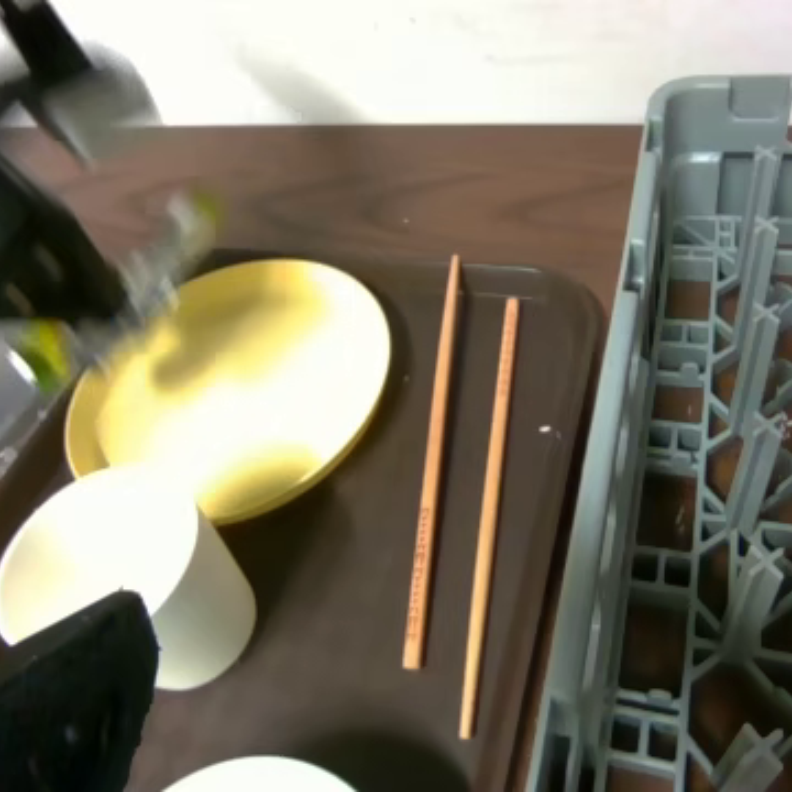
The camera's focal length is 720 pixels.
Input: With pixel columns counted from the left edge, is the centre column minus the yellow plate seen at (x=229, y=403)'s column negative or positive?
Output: positive
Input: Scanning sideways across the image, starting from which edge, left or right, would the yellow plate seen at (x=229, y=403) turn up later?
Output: right
